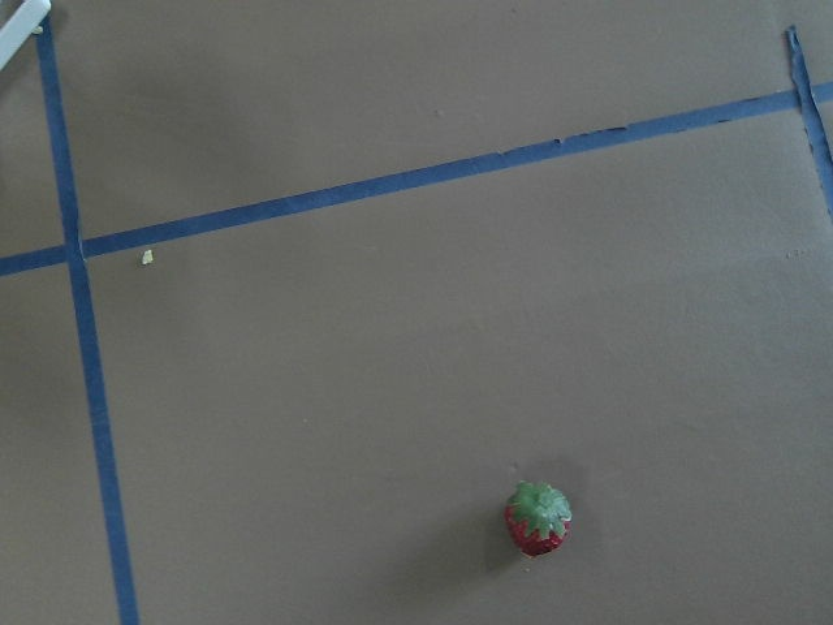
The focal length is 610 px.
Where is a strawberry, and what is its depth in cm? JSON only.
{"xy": [536, 513], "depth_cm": 27.7}
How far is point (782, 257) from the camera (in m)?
0.314
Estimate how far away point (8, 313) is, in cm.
32.1
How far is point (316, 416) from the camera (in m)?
0.313
